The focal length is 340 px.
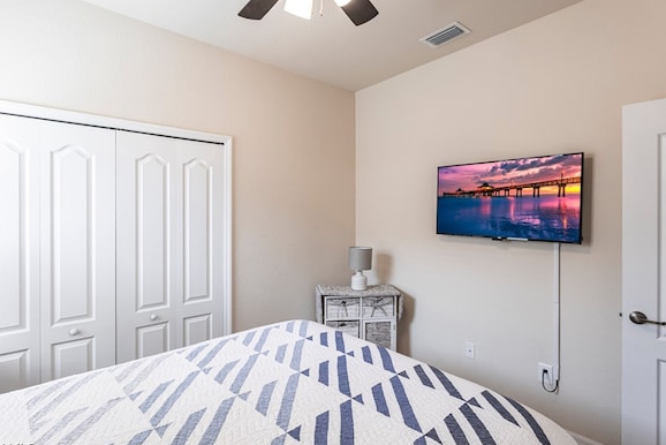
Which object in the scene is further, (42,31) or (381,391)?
(42,31)

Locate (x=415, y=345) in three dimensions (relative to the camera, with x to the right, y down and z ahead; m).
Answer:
(0.72, 1.07, 3.02)

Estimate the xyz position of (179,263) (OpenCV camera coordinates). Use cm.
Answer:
(-109, 29, 238)

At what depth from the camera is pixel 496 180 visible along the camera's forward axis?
2.36 meters

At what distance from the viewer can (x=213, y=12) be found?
6.84ft

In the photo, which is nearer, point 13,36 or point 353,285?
point 13,36

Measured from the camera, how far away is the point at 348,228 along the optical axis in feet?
11.4

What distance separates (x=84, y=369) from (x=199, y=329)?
700mm

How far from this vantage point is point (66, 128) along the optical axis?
6.31 feet

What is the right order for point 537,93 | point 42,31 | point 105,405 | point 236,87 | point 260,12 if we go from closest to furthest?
point 105,405 → point 260,12 → point 42,31 → point 537,93 → point 236,87

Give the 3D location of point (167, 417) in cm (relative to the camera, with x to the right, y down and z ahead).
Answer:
(-56, 66, 114)

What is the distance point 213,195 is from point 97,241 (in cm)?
79

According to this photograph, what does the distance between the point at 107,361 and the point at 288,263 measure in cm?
145

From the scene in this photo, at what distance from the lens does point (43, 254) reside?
1.87 metres

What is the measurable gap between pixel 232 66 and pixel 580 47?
7.68ft

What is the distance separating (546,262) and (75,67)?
3.13 metres

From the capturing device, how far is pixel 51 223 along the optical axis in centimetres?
189

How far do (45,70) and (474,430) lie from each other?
8.79 ft

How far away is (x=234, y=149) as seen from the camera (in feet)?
8.63

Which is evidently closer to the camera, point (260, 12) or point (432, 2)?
point (260, 12)

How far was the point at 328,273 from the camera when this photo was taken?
3.31 m

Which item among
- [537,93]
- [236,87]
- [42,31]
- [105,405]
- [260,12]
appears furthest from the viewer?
[236,87]

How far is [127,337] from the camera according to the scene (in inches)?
85.8
